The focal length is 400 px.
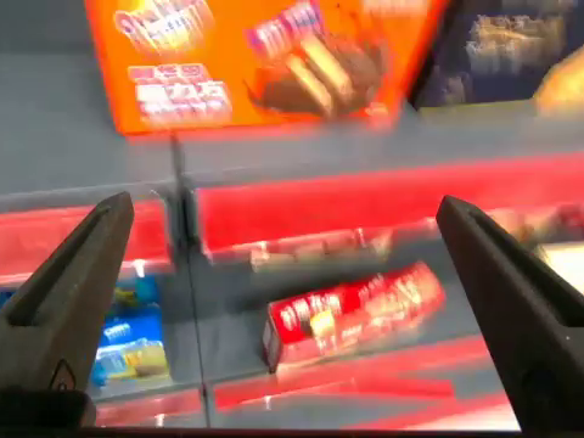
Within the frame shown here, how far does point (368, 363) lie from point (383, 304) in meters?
0.127

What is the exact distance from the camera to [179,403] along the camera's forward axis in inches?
20.44

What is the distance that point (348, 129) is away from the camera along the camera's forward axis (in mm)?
262

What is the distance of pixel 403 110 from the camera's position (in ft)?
0.925

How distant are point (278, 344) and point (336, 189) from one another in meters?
0.310

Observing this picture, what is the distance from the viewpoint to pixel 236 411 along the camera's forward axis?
1.794 feet

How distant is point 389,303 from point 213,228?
0.352 metres

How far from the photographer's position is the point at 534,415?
0.084m

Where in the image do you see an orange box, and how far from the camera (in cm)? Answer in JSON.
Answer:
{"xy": [250, 60], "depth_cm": 21.5}

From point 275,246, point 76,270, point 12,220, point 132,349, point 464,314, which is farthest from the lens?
point 464,314

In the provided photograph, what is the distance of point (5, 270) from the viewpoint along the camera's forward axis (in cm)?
21.1

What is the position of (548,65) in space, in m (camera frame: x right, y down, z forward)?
(0.171, -0.104, 0.279)

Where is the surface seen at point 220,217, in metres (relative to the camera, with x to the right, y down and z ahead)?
(-0.042, -0.001, 0.230)

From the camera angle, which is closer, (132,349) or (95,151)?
(95,151)

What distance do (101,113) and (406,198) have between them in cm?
20.2

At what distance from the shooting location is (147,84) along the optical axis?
21.0 centimetres

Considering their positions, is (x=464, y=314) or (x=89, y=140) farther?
(x=464, y=314)

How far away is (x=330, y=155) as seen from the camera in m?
0.246
